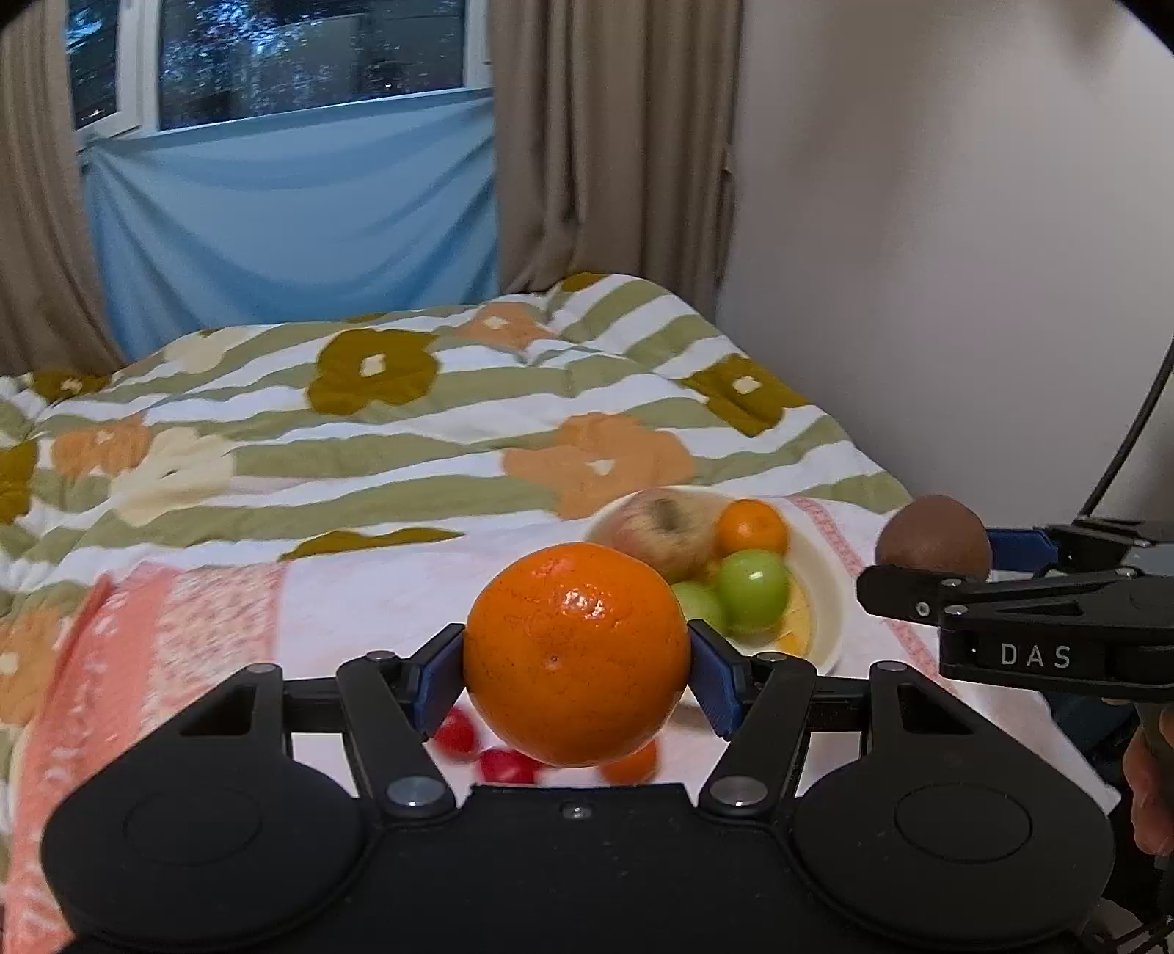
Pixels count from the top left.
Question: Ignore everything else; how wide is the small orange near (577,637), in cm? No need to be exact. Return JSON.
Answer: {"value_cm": 6}

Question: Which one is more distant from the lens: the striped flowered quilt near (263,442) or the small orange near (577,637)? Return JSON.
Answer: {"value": "striped flowered quilt"}

